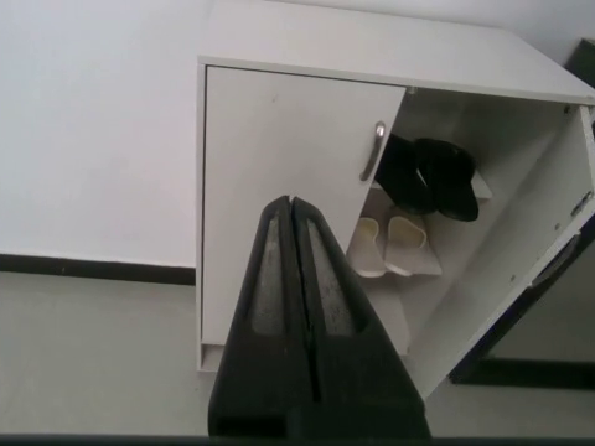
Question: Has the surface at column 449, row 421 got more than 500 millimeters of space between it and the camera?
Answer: yes

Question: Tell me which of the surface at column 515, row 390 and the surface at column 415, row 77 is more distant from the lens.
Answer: the surface at column 515, row 390

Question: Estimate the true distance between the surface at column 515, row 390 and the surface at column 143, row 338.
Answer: about 1001 millimeters

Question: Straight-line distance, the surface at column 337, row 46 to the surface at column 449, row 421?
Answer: about 940 millimeters

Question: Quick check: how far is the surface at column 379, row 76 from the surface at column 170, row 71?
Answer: about 436 millimeters

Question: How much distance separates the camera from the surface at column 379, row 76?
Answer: about 502 millimeters

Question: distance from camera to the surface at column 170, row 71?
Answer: about 754 millimeters

